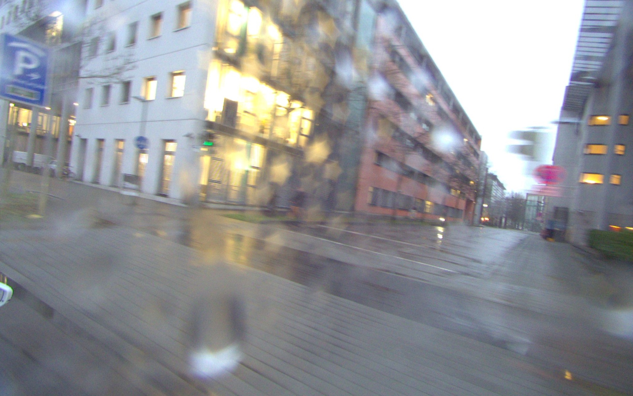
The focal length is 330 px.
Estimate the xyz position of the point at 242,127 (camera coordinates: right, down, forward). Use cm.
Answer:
(-429, -435, 1855)

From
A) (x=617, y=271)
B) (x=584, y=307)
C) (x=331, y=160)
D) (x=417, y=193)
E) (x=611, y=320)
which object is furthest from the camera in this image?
(x=417, y=193)

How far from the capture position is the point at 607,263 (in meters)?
14.7

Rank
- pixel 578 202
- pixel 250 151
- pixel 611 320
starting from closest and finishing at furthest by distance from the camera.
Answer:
pixel 611 320
pixel 250 151
pixel 578 202

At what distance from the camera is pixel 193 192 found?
38.5 ft

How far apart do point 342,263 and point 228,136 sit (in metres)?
12.0

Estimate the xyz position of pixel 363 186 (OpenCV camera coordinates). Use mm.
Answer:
(4308, -1863, 31017)

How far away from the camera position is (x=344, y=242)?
11.2 m

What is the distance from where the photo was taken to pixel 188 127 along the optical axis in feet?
53.1

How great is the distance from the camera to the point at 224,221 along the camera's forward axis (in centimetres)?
1260

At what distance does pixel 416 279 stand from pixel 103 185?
21408 mm

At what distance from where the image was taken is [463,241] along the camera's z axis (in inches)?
764

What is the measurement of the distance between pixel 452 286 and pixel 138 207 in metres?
12.9

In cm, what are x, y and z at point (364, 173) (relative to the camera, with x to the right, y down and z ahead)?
(445, -310, 3099)

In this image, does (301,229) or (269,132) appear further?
(269,132)

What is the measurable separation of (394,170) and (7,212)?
3374cm

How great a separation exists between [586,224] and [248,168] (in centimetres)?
3547

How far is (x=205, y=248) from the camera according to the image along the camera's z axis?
7.35 meters

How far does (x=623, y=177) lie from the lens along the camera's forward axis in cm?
3236

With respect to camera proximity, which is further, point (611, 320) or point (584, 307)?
point (584, 307)

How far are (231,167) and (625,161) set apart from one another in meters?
38.3

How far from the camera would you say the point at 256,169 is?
19.4 m

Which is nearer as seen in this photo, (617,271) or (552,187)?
(552,187)
